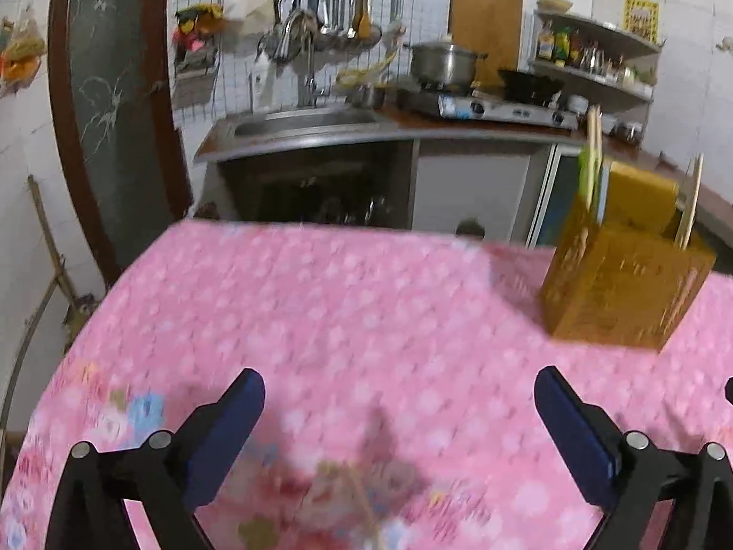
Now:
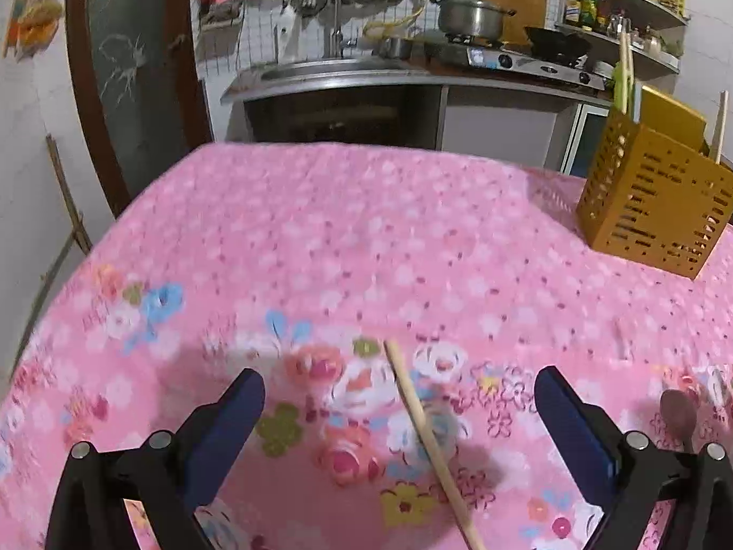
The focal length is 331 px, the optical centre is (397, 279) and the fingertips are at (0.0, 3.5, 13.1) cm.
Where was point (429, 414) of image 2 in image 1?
[382, 525]
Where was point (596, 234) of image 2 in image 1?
[556, 326]
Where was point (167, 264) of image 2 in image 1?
[146, 371]
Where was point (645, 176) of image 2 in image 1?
[608, 269]
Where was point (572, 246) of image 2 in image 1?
[530, 342]
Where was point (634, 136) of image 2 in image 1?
[596, 233]
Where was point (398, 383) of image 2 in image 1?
[356, 500]
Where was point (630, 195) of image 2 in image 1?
[593, 286]
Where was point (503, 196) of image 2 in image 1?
[463, 289]
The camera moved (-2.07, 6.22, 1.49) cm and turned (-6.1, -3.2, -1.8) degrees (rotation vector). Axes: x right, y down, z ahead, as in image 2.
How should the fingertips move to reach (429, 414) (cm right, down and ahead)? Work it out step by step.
Same point in image 1: (382, 525)
Lens distortion: too large to triangulate
Depth ~ 16.2 cm
Right of the camera ~ 1.7 cm
Down from the camera ~ 7.0 cm
Offset = (right, down, depth) - fingertips = (1.7, 7.0, 16.2) - (0.0, 3.5, 13.1) = (1.7, 3.5, 3.1) cm
Between the fingers? no
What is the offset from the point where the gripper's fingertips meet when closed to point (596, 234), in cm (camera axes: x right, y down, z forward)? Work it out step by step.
Same point in image 1: (556, 326)
Lens distortion: too large to triangulate
Depth ~ 26.5 cm
Right of the camera ~ 18.5 cm
Down from the camera ~ -4.2 cm
Offset = (right, down, depth) - fingertips = (18.5, -4.2, 26.5) - (0.0, 3.5, 13.1) = (18.5, -7.7, 13.4) cm
Between the fingers? no
